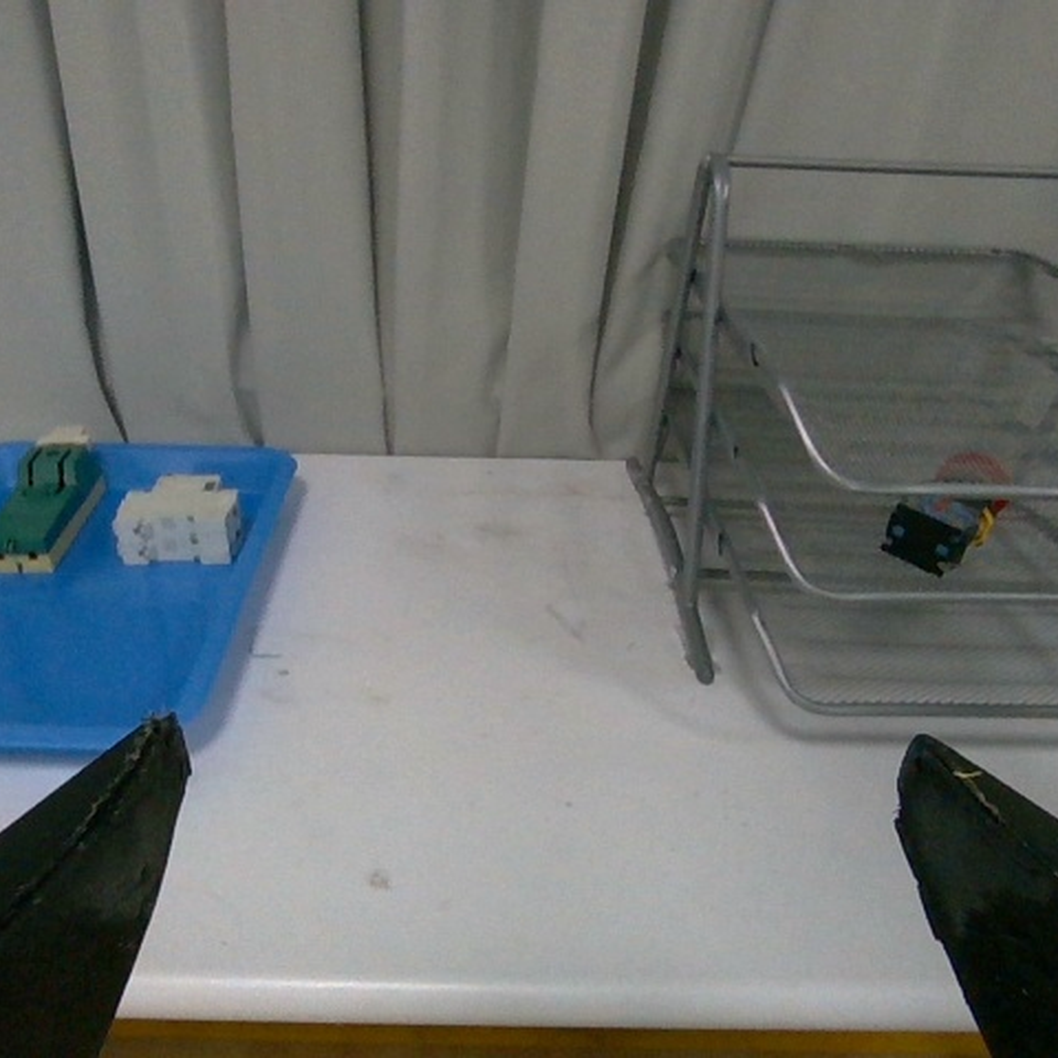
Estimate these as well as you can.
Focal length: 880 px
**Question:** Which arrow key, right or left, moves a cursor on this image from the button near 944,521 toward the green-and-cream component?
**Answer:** Left

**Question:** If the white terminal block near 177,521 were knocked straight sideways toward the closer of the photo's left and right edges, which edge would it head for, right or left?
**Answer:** Left

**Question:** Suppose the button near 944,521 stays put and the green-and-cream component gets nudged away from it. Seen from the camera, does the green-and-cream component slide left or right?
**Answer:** Left

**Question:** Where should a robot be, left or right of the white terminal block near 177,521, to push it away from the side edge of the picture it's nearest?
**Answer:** Left

